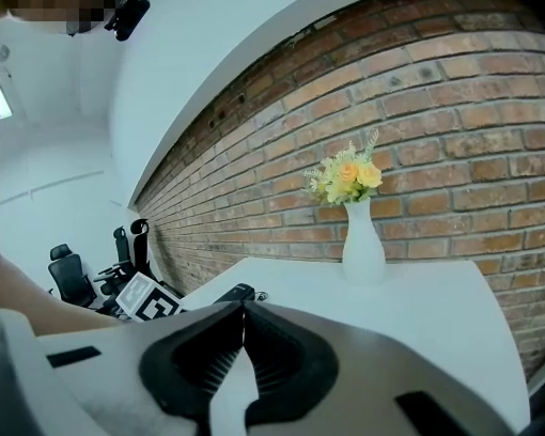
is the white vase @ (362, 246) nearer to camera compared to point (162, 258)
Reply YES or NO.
YES
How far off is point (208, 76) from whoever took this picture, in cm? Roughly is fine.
38
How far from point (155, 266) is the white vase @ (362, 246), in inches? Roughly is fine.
104
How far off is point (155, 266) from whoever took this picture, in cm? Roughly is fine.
200
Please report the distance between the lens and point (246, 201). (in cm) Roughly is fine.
63
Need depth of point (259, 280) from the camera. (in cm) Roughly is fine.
50
